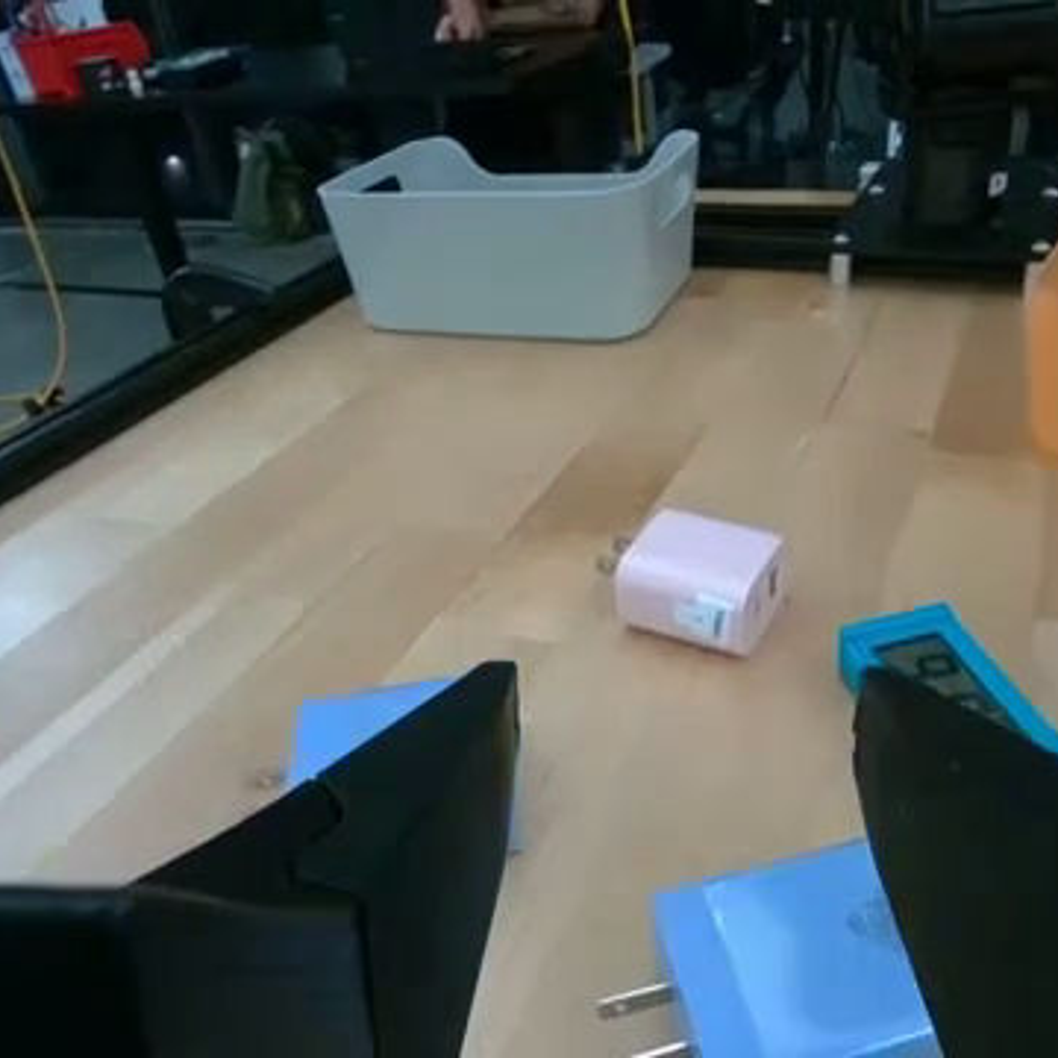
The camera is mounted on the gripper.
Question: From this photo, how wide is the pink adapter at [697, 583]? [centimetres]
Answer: Maybe 5.3cm.

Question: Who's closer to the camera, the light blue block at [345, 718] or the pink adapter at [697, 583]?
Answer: Pretty sure it's the light blue block.

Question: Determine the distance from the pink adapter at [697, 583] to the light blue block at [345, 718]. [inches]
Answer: Estimated: 4.3in.

